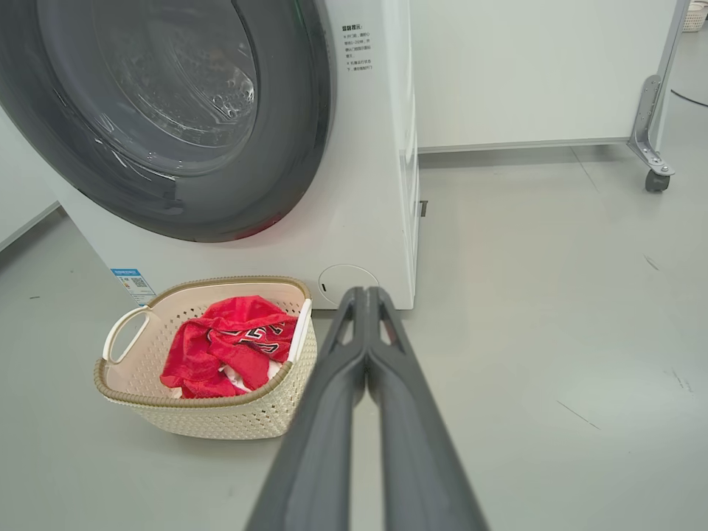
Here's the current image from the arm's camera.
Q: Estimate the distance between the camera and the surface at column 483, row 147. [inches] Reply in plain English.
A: It's about 40.5 inches away.
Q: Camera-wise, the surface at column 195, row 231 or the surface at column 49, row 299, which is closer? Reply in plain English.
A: The surface at column 195, row 231.
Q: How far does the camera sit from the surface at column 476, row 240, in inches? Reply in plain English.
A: Close to 32.0 inches.
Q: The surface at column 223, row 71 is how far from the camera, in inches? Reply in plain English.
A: It's roughly 18.2 inches from the lens.
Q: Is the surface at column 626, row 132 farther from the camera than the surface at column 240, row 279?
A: Yes.
